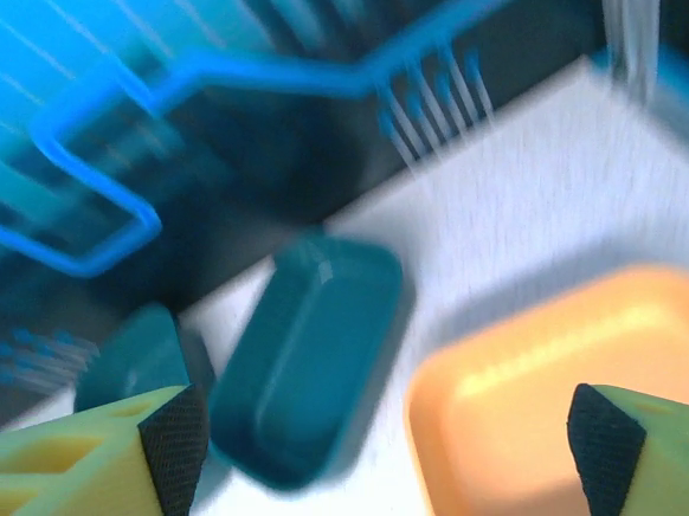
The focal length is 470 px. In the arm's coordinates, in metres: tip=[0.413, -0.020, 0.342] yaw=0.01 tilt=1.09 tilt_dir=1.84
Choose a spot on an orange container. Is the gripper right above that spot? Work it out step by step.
Orange container: at (645, 329)
Spot straight below the gripper: (580, 498)
Offset right in the picture ~ 0.077 m
Offset up in the picture ~ 0.118 m
Picture right, in the arm's axes = (cos(yaw), sin(yaw)) = (cos(0.01), sin(0.01)) = (1.000, 0.010)
Picture up, in the arm's axes = (-sin(yaw), cos(yaw)) = (-0.010, 1.000)
Move = offset right * picture right + offset up * picture up = 0.077 * (1.000, 0.010) + 0.118 * (-0.010, 1.000) = (0.076, 0.119) m
Goal = tip + move = (0.413, -0.020) + (0.076, 0.119) = (0.489, 0.099) m
Length of the move = sqrt(0.076**2 + 0.119**2) = 0.141 m
Lined up (within 0.02 m)? 0.141 >= 0.02, so no
